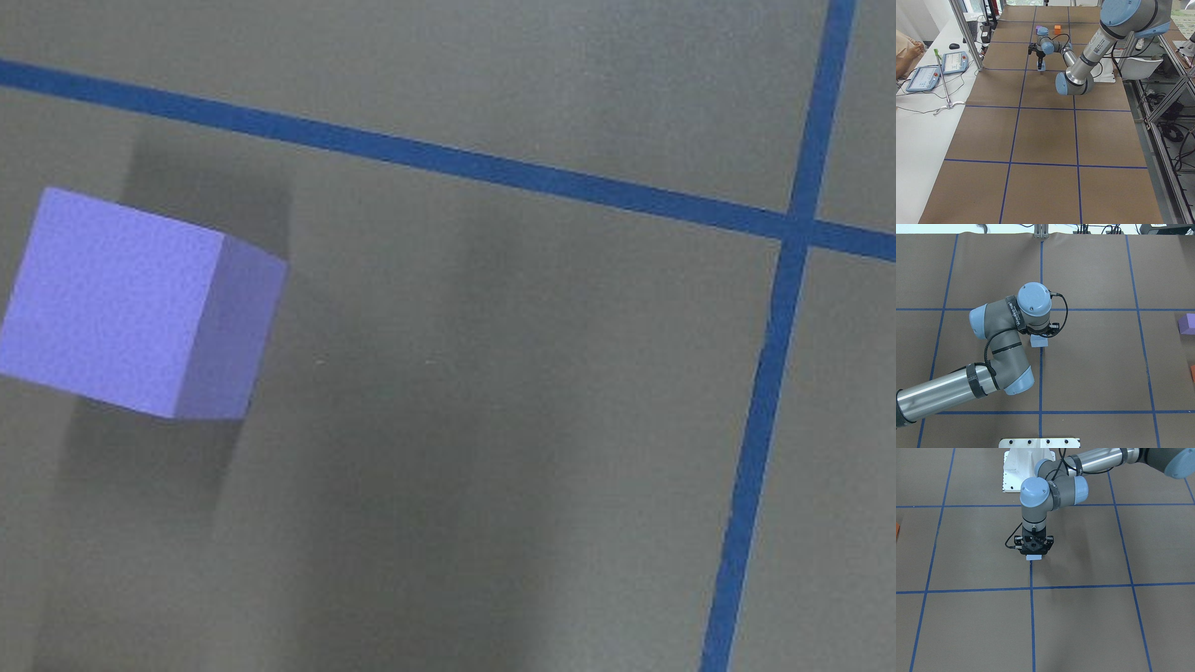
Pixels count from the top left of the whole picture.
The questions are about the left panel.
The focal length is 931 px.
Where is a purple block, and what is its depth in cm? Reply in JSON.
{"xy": [134, 331], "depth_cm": 28.9}
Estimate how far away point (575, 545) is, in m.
0.342
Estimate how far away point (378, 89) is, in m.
0.354
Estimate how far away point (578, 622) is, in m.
0.340
